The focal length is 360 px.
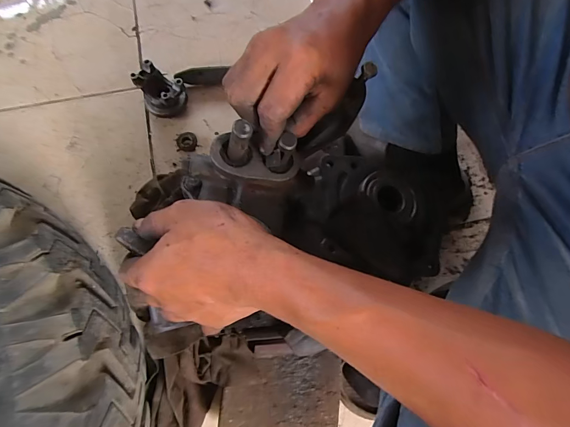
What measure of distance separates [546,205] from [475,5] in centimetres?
20.6

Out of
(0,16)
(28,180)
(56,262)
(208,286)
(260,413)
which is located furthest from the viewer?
(0,16)

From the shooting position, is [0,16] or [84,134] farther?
[0,16]

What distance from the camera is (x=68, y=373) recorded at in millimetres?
382

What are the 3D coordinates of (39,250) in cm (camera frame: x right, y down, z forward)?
(-27.9, 4.2, 40.6)

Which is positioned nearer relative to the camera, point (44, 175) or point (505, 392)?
point (505, 392)

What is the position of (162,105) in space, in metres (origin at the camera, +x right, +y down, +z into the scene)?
(-0.224, -0.199, 0.656)

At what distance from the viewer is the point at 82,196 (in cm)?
63.6

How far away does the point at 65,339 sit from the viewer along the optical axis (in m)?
0.379

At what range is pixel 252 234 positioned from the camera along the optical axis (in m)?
0.233

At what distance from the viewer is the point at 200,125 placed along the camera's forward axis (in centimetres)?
68.3

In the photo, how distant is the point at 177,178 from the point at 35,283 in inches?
10.08

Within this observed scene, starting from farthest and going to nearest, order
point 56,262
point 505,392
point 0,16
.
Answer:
point 0,16 → point 56,262 → point 505,392

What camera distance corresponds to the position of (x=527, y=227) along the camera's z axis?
320 millimetres

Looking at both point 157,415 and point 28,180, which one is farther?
point 28,180

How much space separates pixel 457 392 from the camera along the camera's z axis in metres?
0.166

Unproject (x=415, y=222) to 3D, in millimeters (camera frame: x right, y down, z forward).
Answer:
(162, 11, 446)

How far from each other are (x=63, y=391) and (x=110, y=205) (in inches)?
13.22

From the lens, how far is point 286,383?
0.491 metres

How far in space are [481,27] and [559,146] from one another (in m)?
0.141

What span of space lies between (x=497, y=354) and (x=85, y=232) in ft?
2.068

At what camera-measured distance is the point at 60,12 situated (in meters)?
0.756

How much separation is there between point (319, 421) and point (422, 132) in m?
0.429
